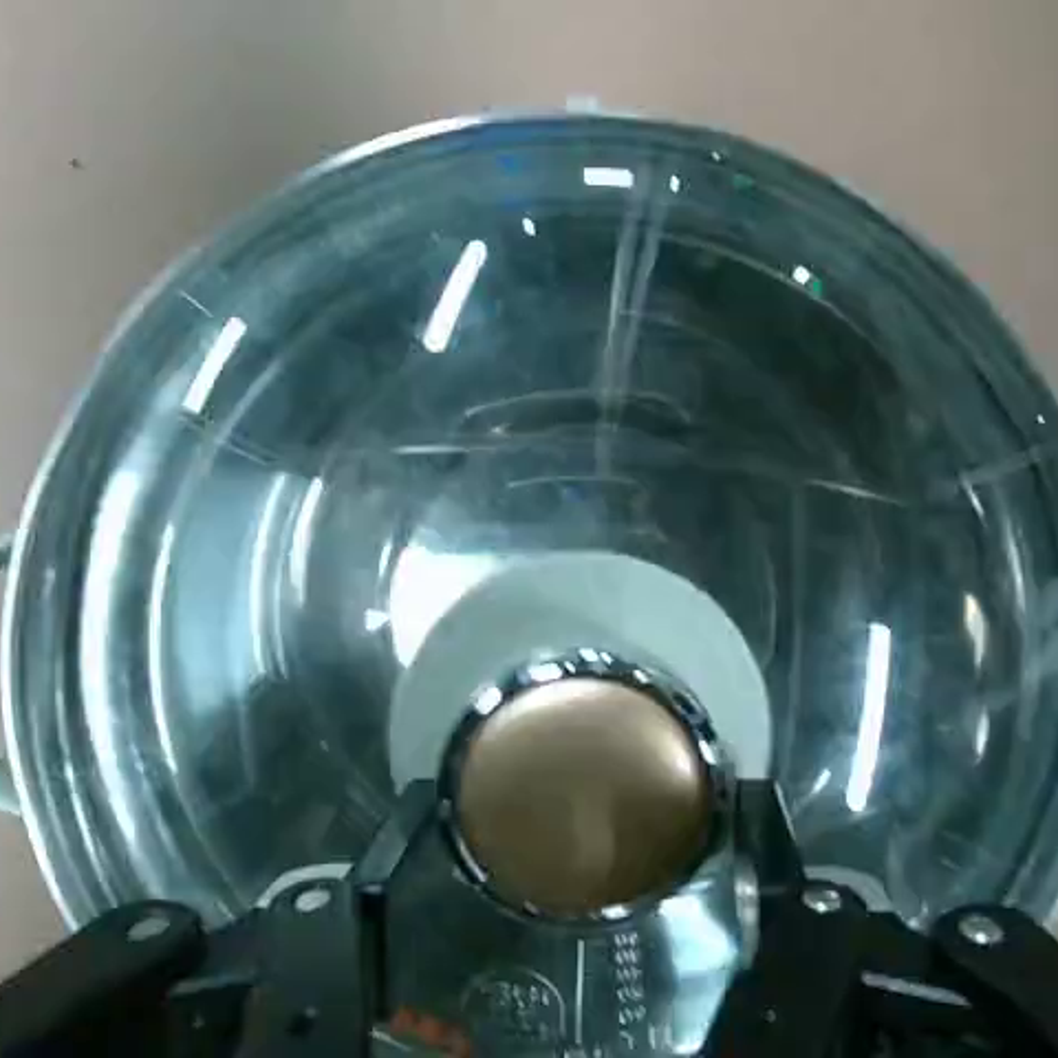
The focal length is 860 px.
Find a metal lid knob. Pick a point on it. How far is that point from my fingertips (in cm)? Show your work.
Where the fingertips would meet: at (595, 818), depth ≈ 15.6 cm
Metal lid knob: at (580, 781), depth ≈ 13.7 cm
Forward = object depth − fingertip depth = 13.7 − 15.6 = -1.9 cm
Right of the fingertips ≈ -0.1 cm
Down from the fingertips ≈ -1.2 cm
Straight-line distance = √(forward² + right² + down²) = √((-1.9)² + (-0.1)² + (-1.2)²) = 2.2 cm
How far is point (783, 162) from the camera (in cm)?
19.7
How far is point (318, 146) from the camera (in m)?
0.299
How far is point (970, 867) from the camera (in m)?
0.226
